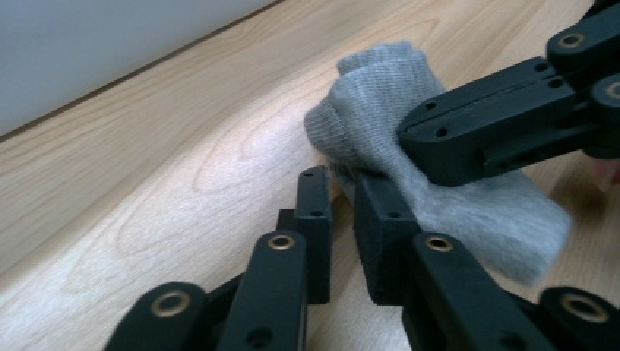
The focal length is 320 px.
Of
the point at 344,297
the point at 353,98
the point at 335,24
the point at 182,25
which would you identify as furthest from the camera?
the point at 335,24

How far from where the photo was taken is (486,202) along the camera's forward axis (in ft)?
0.278

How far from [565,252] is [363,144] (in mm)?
103

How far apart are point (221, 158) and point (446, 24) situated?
16.3 centimetres

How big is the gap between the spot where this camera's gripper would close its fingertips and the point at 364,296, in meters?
0.034

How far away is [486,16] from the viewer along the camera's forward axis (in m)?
0.206

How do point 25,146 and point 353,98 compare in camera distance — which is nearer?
point 353,98

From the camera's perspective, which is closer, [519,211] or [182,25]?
[519,211]

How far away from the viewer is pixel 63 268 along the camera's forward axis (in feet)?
0.298

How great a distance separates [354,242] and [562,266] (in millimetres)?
82

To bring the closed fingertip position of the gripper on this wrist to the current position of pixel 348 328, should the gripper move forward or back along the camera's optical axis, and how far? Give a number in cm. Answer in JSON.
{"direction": "back", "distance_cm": 1.8}

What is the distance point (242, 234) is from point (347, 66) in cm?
6.2

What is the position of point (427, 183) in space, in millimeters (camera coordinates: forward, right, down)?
(89, 33, 2)

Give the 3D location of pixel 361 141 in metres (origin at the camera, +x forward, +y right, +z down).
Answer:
(0.082, 0.013, -0.009)

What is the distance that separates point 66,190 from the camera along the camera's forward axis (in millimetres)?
102

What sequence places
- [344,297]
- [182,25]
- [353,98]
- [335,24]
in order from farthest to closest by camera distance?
[335,24]
[182,25]
[344,297]
[353,98]

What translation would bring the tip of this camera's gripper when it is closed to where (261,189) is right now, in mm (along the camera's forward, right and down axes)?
(1, -27, -3)

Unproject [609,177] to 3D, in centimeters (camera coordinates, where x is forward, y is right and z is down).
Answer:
(10.6, 10.1, 0.1)

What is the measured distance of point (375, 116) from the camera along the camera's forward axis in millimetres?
82

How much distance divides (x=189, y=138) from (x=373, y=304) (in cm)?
8.8

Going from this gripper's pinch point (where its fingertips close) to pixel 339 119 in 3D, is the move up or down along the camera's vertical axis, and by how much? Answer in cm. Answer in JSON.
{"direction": "up", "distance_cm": 2.2}

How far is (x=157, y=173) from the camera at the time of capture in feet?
0.364

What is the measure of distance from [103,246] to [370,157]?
0.275 ft

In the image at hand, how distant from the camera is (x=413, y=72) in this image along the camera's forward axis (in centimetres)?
8.6

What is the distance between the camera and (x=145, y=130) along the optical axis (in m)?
0.119

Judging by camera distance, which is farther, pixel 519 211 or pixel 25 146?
pixel 25 146

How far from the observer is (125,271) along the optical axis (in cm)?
9.3
